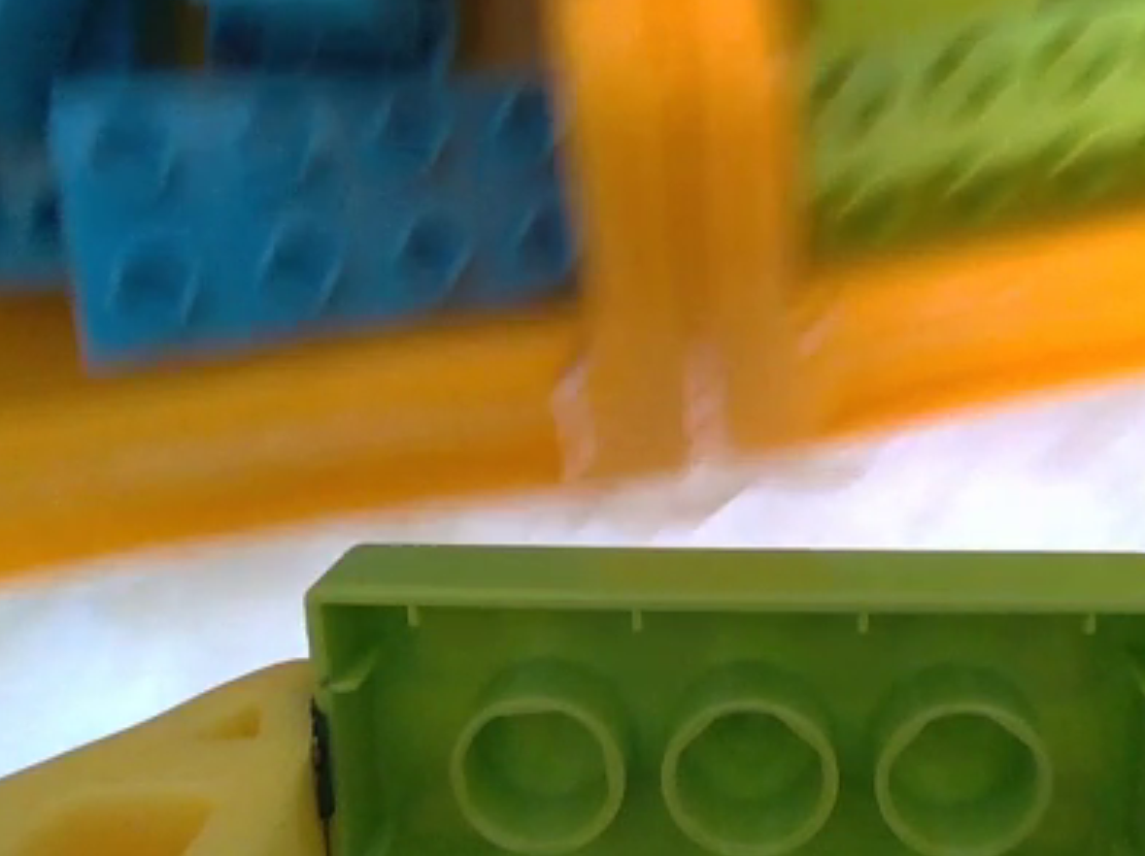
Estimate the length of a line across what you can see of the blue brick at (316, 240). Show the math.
Physical size ≈ 3.1 cm
Endpoints: (298, 80), (327, 329)
Apparent size = sqrt((327 - 298)^2 + (329 - 80)^2) = 251 px
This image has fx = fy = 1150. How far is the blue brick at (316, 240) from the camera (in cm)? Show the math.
Depth = focal length * physical size / apparent size = 1150 * 3.1 / 251 = 14.2 cm
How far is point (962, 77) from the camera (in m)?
0.15
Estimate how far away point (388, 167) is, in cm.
14.2
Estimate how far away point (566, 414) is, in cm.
13.8
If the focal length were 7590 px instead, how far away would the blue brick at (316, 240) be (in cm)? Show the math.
Depth = focal length * physical size / apparent size = 7590 * 3.1 / 251 = 93.7 cm
